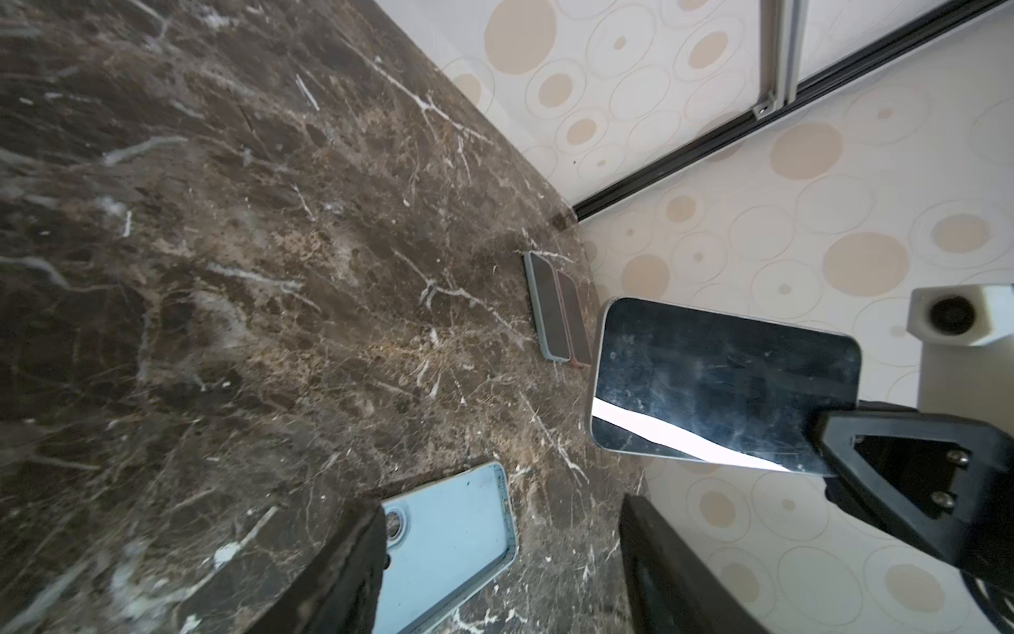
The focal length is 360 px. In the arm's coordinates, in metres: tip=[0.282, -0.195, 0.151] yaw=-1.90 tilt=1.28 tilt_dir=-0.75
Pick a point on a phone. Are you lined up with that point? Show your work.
Phone: pixel (551, 326)
Going straight down, the gripper lands at: (247, 548)
Error right in the image ≈ 0.289 m
Error up in the image ≈ 0.257 m
Image right, in the arm's axes = (cos(yaw), sin(yaw)) = (cos(-1.90), sin(-1.90)) = (-0.323, -0.946)
Image up, in the arm's axes = (-sin(yaw), cos(yaw)) = (0.946, -0.323)
Move = error right · image right + error up · image up = 0.289 · (-0.323, -0.946) + 0.257 · (0.946, -0.323) = (0.150, -0.356) m
Target = tip + move = (0.282, -0.195) + (0.150, -0.356) = (0.432, -0.551) m
Length of the move = √(0.150² + (-0.356)²) = 0.386 m
Lined up (within 0.02 m)? 0.386 ≥ 0.02, so no
